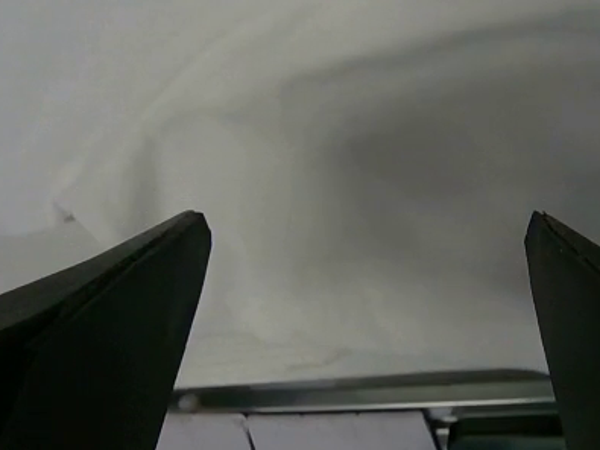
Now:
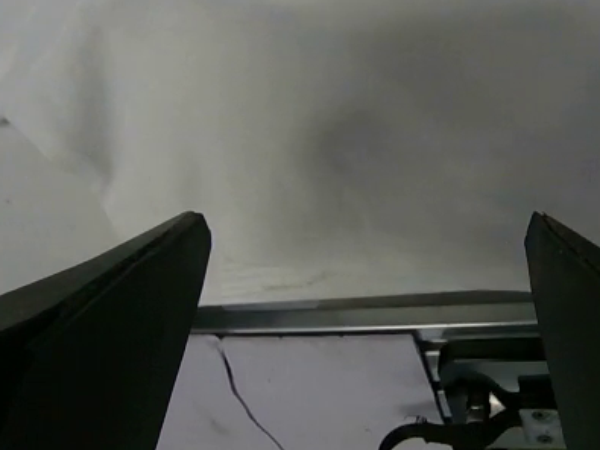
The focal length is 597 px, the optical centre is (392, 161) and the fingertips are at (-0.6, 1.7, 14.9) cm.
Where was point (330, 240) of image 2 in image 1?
[344, 319]
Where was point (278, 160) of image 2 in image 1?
[297, 246]
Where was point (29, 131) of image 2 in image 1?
[89, 225]
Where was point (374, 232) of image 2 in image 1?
[384, 309]
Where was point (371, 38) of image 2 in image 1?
[372, 146]
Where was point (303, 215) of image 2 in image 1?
[319, 294]
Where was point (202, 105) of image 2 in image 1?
[234, 201]
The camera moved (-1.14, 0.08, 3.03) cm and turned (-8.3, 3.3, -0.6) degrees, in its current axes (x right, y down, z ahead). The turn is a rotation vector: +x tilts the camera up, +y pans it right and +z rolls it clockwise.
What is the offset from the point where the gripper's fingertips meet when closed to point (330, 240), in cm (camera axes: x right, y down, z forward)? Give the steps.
In image 1: (344, 319)
Lens distortion: small
Corrected for the turn = (344, 319) rotated by (8.3, -3.3, 0.6) degrees = (310, 229)
Parallax in x = 310 − 330 = -20 px
Pixels from centre = 310 − 392 = -82 px
Depth = (focal length × move right − pixels from centre × move ahead) / parallax = (597 × (-1.14) − (-82) × 3.03) / (-20) = (-680.58 − (-248.46)) / (-20) = -432.12 / (-20) = 21.6 cm
Right of the camera = (x − centre x) × depth / focal length = (330 − 392) × 21.6 / 597 = -2.2 cm
Down from the camera = (y − centre y) × depth / focal length = (240 − 161) × 21.6 / 597 = 2.9 cm
Offset = (right, down, depth) − fingertips = (-2.2, 2.9, 21.6) − (-0.6, 1.7, 14.9) = (-1.6, 1.2, 6.7) cm
Between the fingers? no
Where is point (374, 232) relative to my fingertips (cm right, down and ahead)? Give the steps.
In image 1: (384, 309)
Lens distortion: small
Corrected for the turn = (384, 309) rotated by (8.3, -3.3, 0.6) degrees = (349, 220)
Parallax in x = 349 − 374 = -25 px
Pixels from centre = 349 − 392 = -43 px
Depth = (focal length × move right − pixels from centre × move ahead) / parallax = (597 × (-1.14) − (-43) × 3.03) / (-25) = (-680.58 − (-130.29)) / (-25) = -550.29 / (-25) = 22.0 cm
Right of the camera = (x − centre x) × depth / focal length = (374 − 392) × 22.0 / 597 = -0.7 cm
Down from the camera = (y − centre y) × depth / focal length = (232 − 161) × 22.0 / 597 = 2.6 cm
Offset = (right, down, depth) − fingertips = (-0.7, 2.6, 22.0) − (-0.6, 1.7, 14.9) = (-0.1, 0.9, 7.1) cm
Between the fingers? no
